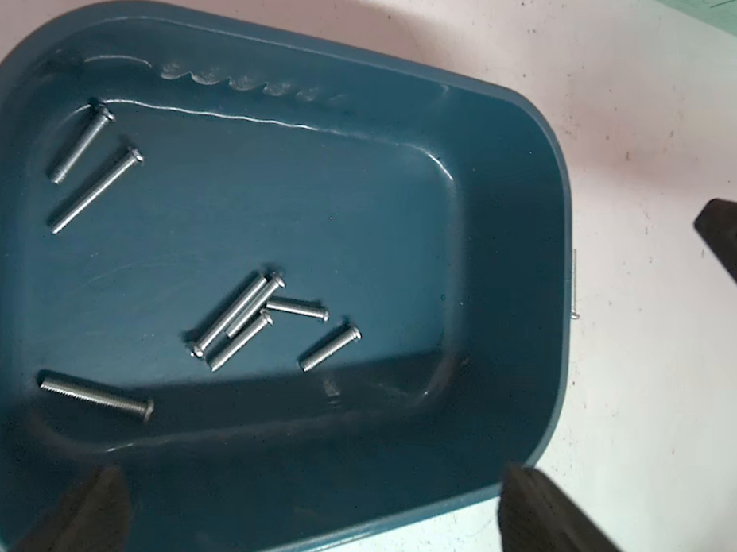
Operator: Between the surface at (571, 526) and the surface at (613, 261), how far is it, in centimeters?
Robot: 35.1
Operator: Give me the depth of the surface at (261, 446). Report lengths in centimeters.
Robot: 24.5
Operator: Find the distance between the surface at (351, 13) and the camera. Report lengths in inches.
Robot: 10.2
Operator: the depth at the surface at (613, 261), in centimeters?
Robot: 40.3
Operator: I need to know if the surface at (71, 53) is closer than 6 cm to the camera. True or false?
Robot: false
